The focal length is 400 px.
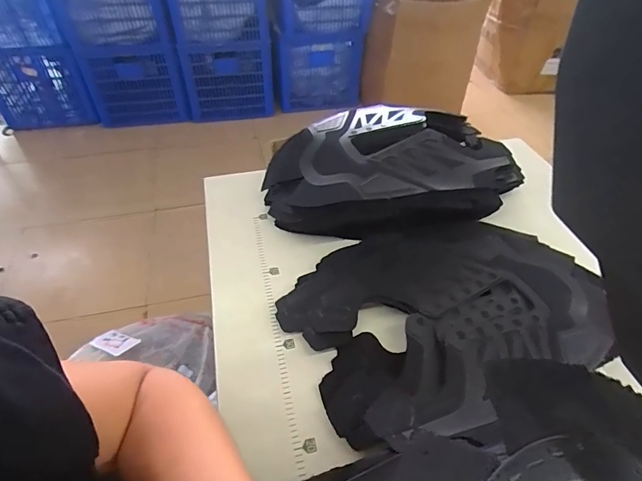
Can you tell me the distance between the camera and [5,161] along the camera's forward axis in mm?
2013

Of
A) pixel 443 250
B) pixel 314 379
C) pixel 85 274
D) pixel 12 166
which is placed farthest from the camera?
pixel 12 166

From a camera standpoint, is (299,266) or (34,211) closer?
(299,266)

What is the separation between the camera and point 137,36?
184.6 centimetres

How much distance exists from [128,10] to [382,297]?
6.280 feet

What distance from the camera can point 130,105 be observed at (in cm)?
211.9

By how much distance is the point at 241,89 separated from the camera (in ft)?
7.18

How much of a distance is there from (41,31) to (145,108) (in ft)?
1.77

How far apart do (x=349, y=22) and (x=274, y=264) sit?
201.0 cm

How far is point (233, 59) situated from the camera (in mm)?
2047

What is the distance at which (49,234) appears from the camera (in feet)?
5.14

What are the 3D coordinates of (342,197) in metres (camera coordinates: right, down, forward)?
(0.025, -0.050, 0.462)

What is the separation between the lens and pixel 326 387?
1.214 ft

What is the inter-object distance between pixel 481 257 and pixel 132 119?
88.75 inches

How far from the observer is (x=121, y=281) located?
1.45 m

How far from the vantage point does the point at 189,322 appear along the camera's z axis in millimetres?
1025

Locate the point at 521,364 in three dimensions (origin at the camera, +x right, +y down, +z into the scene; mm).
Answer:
(95, 59, 189)

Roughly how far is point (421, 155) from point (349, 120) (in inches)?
4.81

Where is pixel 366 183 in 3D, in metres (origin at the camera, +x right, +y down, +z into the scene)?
(0.054, -0.068, 0.472)

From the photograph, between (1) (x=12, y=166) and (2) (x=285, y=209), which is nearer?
(2) (x=285, y=209)

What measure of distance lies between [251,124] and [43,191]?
1.00 meters

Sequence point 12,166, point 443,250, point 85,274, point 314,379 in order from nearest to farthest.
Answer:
point 314,379, point 443,250, point 85,274, point 12,166

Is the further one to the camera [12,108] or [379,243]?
[12,108]
